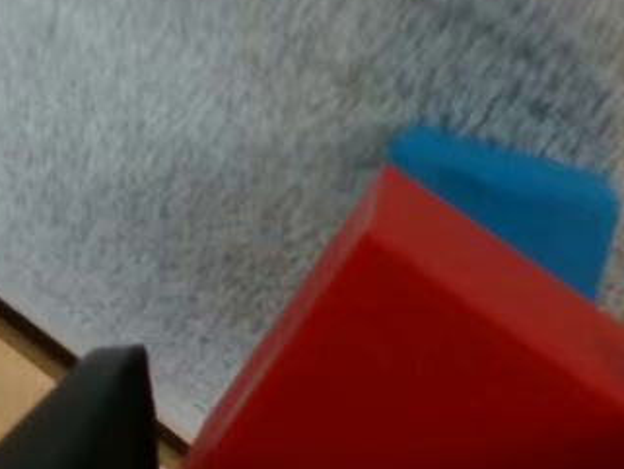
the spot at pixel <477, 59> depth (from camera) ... 0.223 m.
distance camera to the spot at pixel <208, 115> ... 0.239 m.
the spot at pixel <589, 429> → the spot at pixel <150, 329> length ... 0.155 m.
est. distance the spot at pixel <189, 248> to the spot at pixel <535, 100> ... 0.077 m.
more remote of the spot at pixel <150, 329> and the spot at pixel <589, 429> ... The spot at pixel <150, 329>.
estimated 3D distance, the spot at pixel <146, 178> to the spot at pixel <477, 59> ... 0.072 m.
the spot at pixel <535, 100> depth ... 0.222 m.
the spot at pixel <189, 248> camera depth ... 0.245 m.
